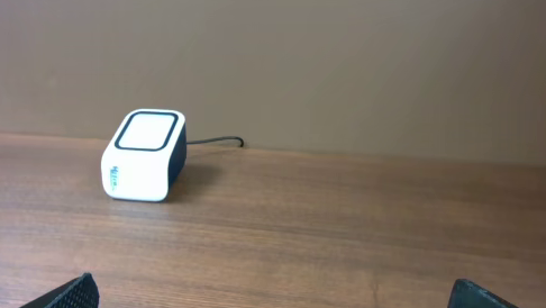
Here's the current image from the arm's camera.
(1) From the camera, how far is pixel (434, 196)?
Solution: 51 centimetres
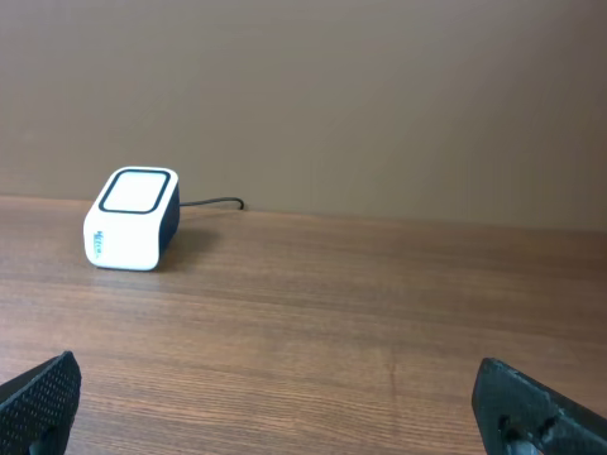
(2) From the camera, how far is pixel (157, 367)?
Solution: 34 centimetres
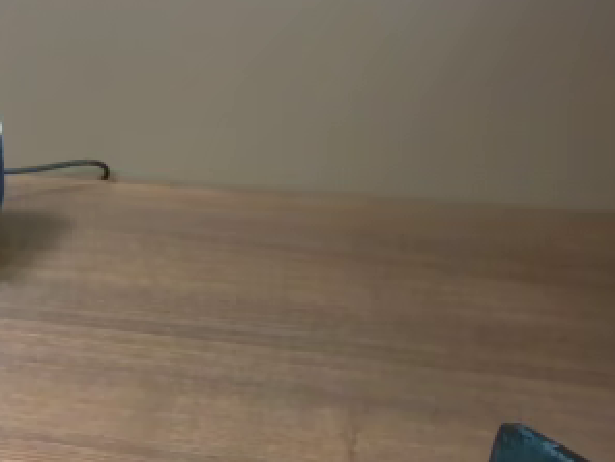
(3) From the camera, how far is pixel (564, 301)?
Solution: 52 centimetres
